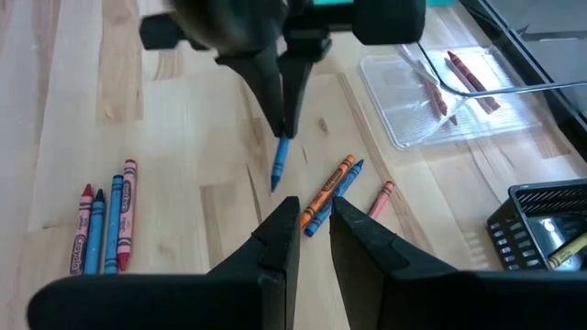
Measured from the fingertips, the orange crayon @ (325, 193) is 15.5 cm away.
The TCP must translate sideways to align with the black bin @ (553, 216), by 23.6 cm to the right.
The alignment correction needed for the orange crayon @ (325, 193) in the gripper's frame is 1.9 cm to the right and 6.1 cm down.
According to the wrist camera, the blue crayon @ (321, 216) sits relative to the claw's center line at 7.4 cm down.
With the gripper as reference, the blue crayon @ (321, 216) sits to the right.
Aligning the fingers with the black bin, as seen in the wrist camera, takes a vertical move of 8.9 cm down.
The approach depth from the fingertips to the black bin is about 14.8 cm.
